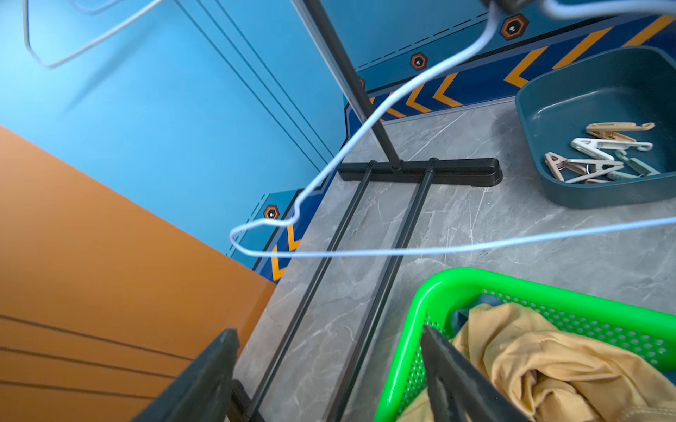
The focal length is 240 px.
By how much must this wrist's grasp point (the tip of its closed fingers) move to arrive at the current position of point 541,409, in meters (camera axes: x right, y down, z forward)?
(0.175, 0.107, 0.101)

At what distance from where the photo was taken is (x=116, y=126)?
15.43 inches

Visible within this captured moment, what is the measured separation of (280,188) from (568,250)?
0.559 metres

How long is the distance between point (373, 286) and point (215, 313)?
35.3cm

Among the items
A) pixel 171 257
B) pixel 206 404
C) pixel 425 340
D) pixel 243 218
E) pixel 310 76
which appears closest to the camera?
pixel 206 404

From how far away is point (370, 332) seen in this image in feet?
1.263

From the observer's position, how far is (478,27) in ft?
1.650

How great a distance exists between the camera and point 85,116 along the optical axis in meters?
0.366

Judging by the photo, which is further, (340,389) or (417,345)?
(340,389)

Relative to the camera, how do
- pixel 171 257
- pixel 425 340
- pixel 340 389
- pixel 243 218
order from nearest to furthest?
pixel 425 340, pixel 340 389, pixel 171 257, pixel 243 218

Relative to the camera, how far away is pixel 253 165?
1.871 feet

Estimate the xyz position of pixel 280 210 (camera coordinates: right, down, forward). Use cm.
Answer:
(-13.6, 0.7, 63.0)

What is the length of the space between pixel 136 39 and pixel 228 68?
0.157 m

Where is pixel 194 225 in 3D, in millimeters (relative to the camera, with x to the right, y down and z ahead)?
(-279, 35, 486)

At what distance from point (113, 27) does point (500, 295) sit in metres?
0.669

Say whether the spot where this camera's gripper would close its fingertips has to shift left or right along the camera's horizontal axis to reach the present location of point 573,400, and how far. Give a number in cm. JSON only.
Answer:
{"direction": "right", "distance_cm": 19.0}

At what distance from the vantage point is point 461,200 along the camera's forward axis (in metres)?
0.452

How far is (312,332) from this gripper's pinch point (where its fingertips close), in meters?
0.427

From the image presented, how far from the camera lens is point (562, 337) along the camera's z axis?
0.196 meters

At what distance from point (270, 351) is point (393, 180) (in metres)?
0.456

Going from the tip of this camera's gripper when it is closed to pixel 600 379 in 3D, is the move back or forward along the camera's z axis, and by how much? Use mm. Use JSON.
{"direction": "forward", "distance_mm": 98}

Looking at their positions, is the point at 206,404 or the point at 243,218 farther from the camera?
the point at 243,218

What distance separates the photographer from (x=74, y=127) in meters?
0.358

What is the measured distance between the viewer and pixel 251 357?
534 millimetres

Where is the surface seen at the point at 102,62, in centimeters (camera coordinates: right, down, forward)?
(-36.3, -21.7, 37.6)

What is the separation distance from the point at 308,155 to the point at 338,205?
0.165 m
